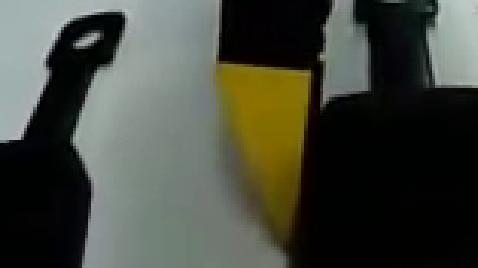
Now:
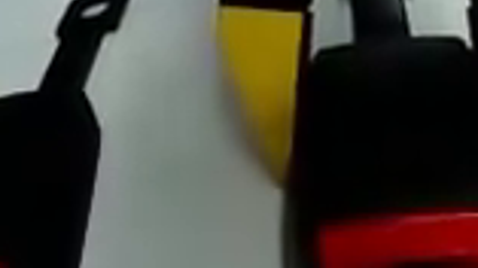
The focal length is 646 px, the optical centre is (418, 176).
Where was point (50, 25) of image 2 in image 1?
[41, 54]
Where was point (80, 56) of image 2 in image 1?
[69, 98]
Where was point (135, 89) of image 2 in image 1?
[130, 127]
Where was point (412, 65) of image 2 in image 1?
[433, 134]
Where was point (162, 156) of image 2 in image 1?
[159, 213]
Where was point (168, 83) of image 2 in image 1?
[166, 127]
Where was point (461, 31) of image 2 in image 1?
out of view
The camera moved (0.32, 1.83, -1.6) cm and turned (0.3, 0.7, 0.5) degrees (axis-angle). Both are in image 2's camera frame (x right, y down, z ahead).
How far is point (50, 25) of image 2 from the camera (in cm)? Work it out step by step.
In image 1: (41, 54)
Lens distortion: too large to triangulate
Estimated depth ≈ 23.9 cm
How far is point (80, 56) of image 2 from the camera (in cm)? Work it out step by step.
In image 1: (69, 98)
Lens distortion: too large to triangulate
Estimated depth ≈ 21.5 cm
